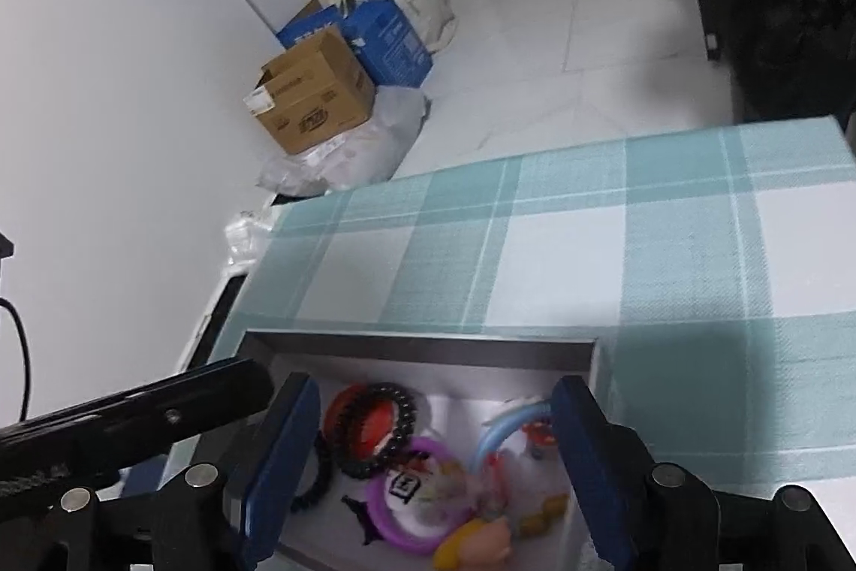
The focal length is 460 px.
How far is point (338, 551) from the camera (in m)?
0.190
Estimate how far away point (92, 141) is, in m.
0.780
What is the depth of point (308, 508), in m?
0.213
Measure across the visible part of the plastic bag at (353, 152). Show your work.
True size ≈ 43.0 cm
Opposite edges: (289, 195), (425, 106)
Size in the image = √((425 − 289)² + (195 − 106)²) = 163 px
